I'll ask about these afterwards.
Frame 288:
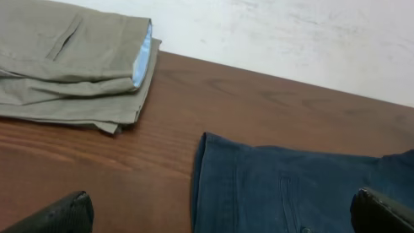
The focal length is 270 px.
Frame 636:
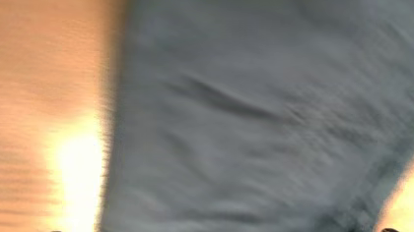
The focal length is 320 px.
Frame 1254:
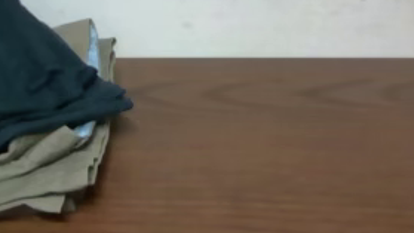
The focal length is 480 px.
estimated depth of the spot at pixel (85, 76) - 43.4 centimetres
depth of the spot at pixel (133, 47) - 61.0 centimetres
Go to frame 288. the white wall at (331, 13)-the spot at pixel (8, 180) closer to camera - the spot at pixel (8, 180)
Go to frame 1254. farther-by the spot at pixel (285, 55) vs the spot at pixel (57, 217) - 26.9 centimetres
